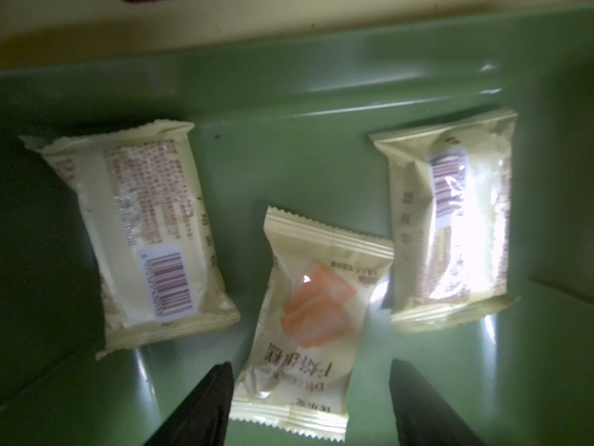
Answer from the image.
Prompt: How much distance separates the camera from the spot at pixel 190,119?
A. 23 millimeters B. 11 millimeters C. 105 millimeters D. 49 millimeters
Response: C. 105 millimeters

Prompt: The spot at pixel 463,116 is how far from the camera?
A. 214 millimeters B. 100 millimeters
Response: B. 100 millimeters

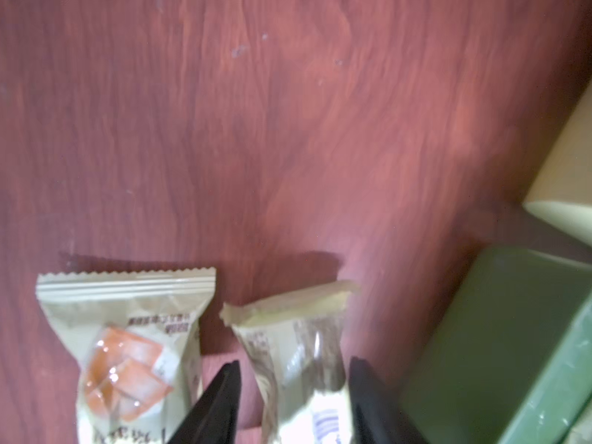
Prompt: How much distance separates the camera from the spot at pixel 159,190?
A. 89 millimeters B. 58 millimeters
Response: A. 89 millimeters

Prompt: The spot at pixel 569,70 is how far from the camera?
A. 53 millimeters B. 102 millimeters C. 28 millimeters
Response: B. 102 millimeters

